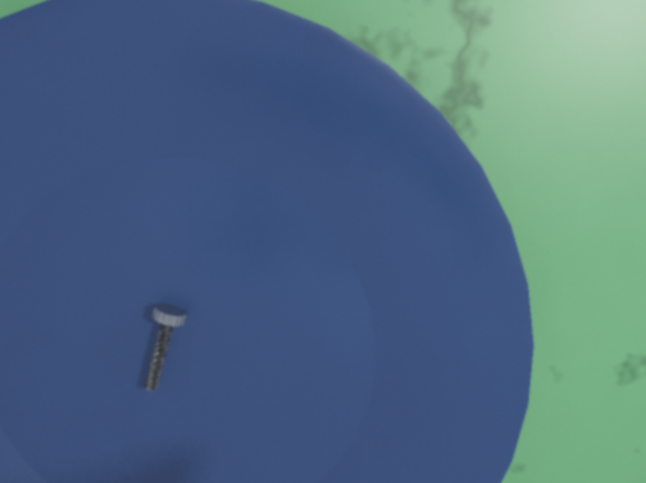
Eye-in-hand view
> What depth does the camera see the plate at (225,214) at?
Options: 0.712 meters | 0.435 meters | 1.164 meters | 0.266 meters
0.266 meters
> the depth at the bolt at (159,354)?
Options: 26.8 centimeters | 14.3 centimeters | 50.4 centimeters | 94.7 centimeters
26.8 centimeters
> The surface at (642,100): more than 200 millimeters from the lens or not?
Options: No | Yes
Yes
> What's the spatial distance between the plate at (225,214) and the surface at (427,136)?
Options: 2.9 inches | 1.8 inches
2.9 inches
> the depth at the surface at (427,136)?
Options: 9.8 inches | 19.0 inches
9.8 inches
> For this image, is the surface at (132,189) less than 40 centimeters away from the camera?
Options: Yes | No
Yes
